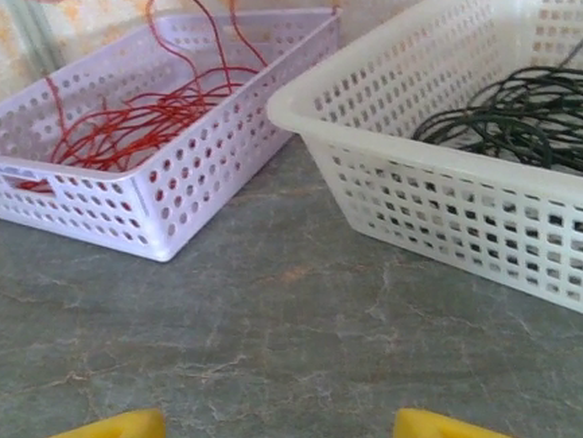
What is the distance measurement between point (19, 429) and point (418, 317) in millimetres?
234

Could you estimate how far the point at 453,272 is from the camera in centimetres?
32.7

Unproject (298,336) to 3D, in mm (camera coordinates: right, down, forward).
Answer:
(4, 69, 307)

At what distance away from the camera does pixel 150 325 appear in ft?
1.099

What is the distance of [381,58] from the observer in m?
0.391

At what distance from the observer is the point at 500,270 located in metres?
0.293

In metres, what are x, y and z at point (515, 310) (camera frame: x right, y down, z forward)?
(0.125, 0.051, 0.295)

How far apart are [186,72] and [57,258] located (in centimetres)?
35.1

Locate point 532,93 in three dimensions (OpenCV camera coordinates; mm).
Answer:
(208, -108, 461)

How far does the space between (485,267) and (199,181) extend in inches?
8.37

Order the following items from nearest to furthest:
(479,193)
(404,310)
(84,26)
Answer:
1. (479,193)
2. (404,310)
3. (84,26)

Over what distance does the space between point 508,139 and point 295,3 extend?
34.1 cm

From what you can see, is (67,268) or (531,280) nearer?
(531,280)

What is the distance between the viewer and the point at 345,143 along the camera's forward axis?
0.880 feet

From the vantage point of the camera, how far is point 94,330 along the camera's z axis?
1.116 feet

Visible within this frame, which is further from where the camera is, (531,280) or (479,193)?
(531,280)

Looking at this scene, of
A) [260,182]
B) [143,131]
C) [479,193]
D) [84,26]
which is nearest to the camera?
[479,193]

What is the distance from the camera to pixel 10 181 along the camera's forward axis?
0.416m

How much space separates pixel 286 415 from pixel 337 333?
0.059m

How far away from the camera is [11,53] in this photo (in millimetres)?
806

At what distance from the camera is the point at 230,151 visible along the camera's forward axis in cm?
42.1

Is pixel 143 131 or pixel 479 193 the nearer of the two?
pixel 479 193

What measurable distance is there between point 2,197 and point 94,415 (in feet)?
0.802
